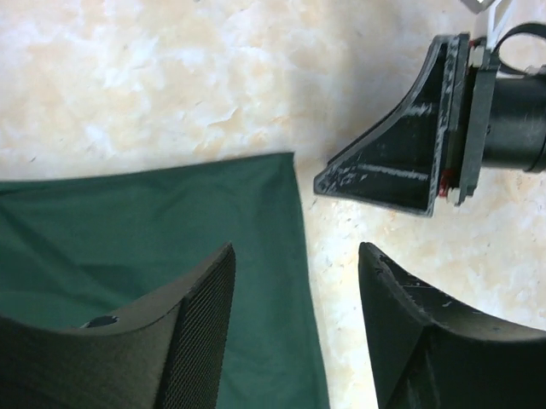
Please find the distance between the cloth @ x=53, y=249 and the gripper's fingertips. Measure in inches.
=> 8.1 inches.
